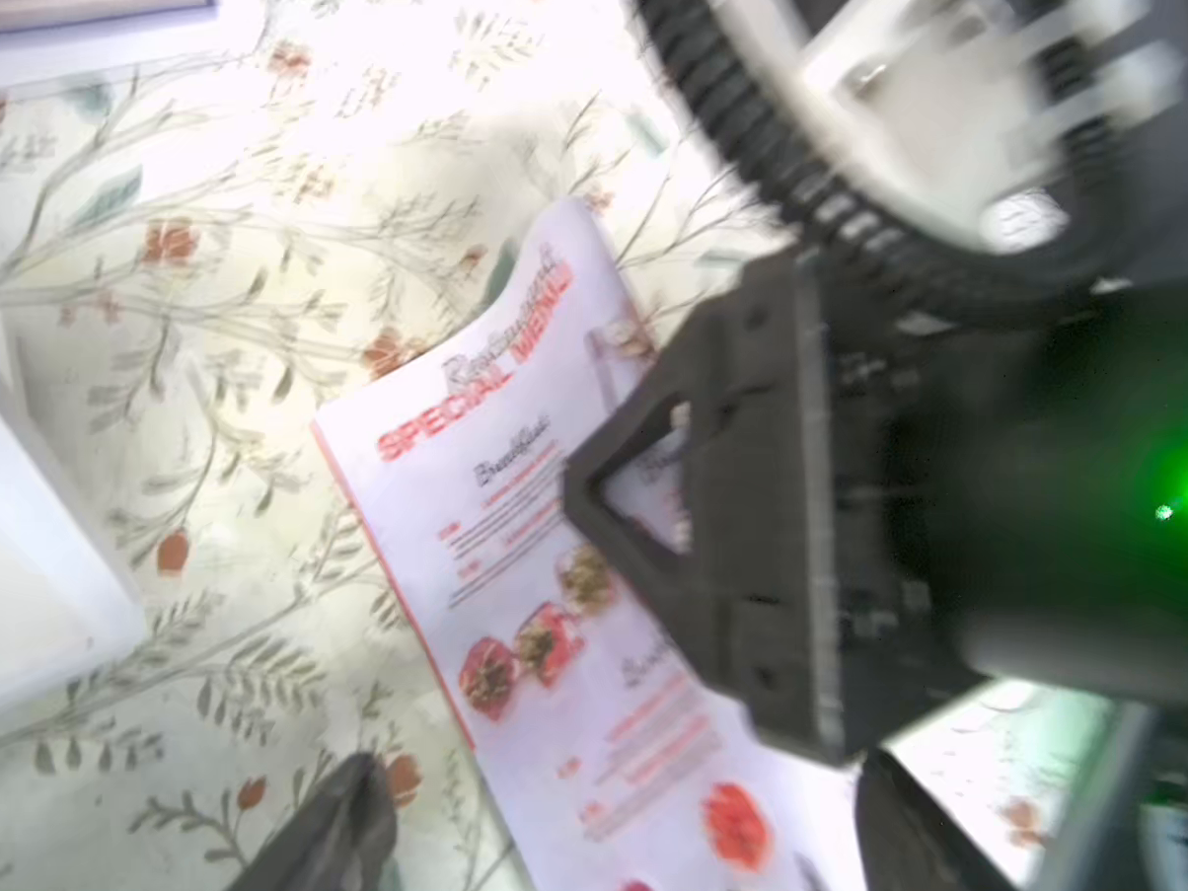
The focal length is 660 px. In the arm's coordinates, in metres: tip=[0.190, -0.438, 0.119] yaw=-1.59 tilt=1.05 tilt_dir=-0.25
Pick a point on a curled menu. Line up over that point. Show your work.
Curled menu: pixel (684, 837)
Going straight down, the gripper lands at: (482, 804)
Offset right in the image ≈ 0.056 m
Offset up in the image ≈ -0.007 m
Image right, in the arm's axes = (cos(yaw), sin(yaw)) = (cos(-1.59), sin(-1.59)) = (-0.019, -1.000)
Image up, in the arm's axes = (-sin(yaw), cos(yaw)) = (1.000, -0.019)
Move = offset right × image right + offset up × image up = 0.056 × (-0.019, -1.000) + (-0.007) × (1.000, -0.019) = (-0.008, -0.056) m
Goal = tip + move = (0.190, -0.438) + (-0.008, -0.056) = (0.182, -0.494) m
Length of the move = √((-0.008)² + (-0.056)²) = 0.057 m
Lined up before moving (within 0.02 m)? 0.057 ≥ 0.02, so no
